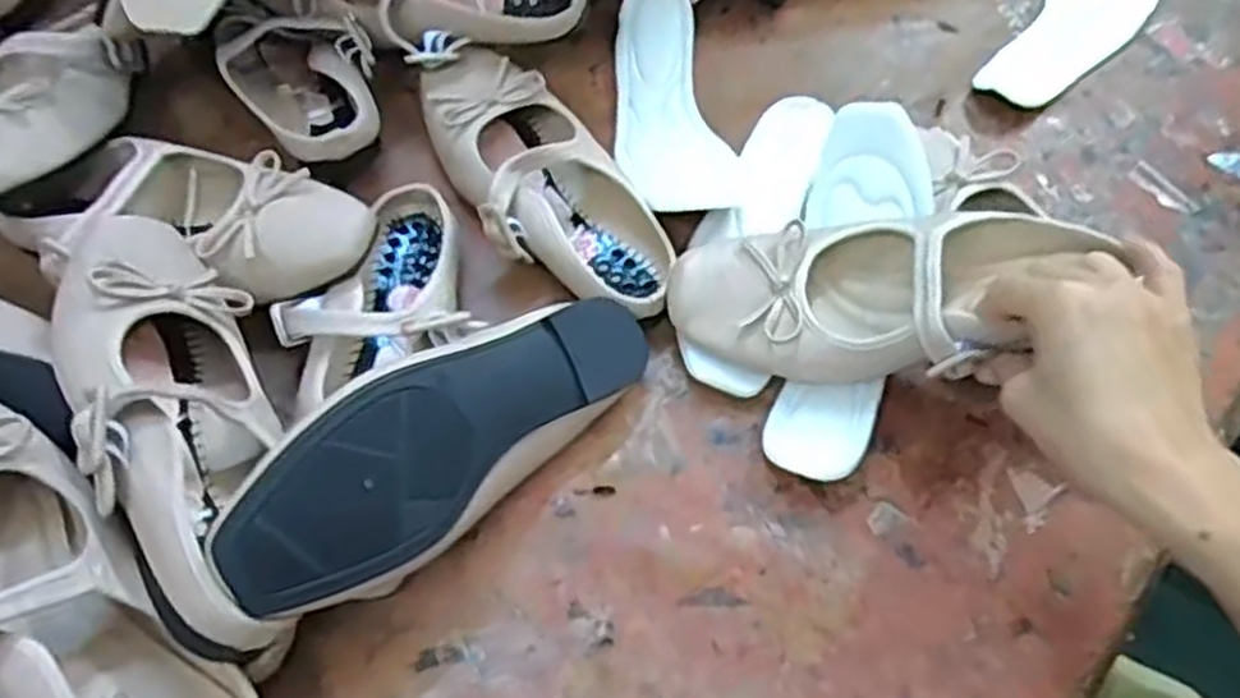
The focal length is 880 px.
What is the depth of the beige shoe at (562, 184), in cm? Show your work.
Edges: (448, 63), (642, 318)
Real size across the view ~ 20.0 cm
Size in pixels = sqrt((642 - 448)**2 + (318 - 63)**2) = 320 px
Distance = focal length * real size / size in pixels = 880 * 20.0 / 320 = 55.0 cm
